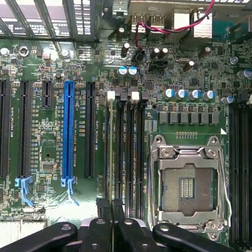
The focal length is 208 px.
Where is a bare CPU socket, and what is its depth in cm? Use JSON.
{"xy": [187, 181], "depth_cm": 20.2}
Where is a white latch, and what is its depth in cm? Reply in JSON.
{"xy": [111, 95], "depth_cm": 18.5}
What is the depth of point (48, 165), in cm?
19.9
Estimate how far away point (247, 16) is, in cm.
18.8
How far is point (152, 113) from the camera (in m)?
0.20
